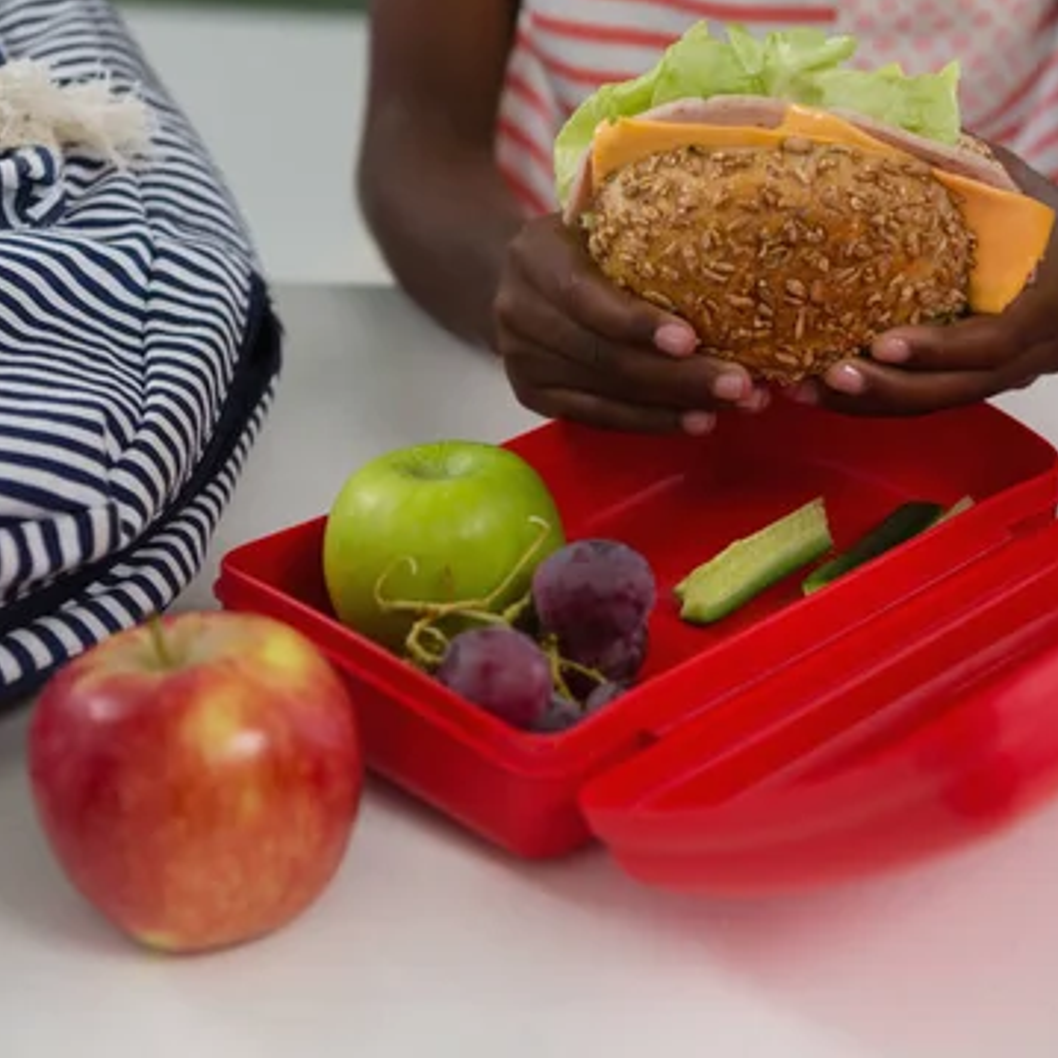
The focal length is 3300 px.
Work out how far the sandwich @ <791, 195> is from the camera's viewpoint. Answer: 87.1 centimeters
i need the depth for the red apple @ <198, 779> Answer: 73.0 centimeters
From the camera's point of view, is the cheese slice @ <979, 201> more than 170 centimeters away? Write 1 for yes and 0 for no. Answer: 0
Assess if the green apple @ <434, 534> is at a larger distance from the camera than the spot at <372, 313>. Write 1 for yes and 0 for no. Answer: 0
